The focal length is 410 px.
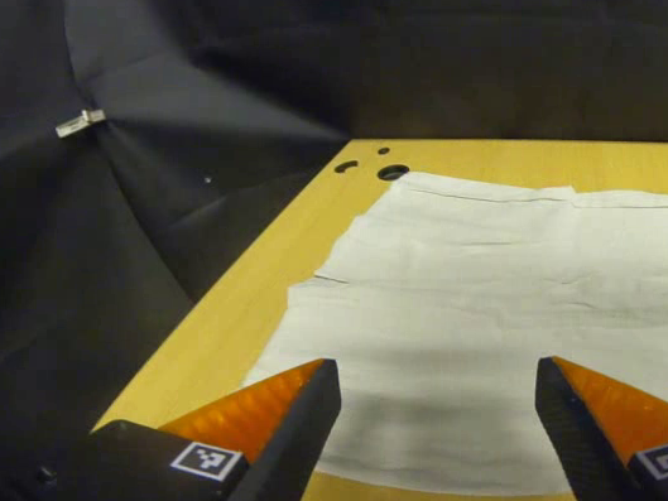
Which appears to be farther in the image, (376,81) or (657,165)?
(376,81)

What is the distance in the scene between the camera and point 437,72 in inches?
22.51

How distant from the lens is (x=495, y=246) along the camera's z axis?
1.471 feet

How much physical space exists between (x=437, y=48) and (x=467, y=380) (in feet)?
1.73

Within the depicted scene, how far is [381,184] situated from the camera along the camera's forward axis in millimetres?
656

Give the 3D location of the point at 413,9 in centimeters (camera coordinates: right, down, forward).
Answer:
(9.7, -39.6, 48.3)

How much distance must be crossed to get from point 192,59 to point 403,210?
0.55m

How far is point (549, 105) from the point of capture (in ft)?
1.80

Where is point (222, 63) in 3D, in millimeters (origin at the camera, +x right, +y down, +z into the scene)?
(-238, -389, 689)

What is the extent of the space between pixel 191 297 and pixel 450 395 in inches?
29.31

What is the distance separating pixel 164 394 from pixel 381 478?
248 mm

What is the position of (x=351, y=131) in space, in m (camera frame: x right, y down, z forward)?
(0.029, -0.262, 0.761)

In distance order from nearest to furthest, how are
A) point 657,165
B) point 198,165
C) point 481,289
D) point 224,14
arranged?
point 481,289 → point 657,165 → point 224,14 → point 198,165

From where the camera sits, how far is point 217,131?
0.79m

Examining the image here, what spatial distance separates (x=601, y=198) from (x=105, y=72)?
0.93 meters

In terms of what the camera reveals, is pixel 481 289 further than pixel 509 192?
No

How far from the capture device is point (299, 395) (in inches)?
5.59

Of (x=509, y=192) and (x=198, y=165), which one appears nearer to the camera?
(x=509, y=192)

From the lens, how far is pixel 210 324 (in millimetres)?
469

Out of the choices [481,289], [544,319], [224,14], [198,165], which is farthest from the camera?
[198,165]

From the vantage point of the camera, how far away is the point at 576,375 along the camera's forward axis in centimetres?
12.8

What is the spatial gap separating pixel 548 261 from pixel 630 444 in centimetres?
36.6

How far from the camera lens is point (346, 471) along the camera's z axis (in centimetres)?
27.8
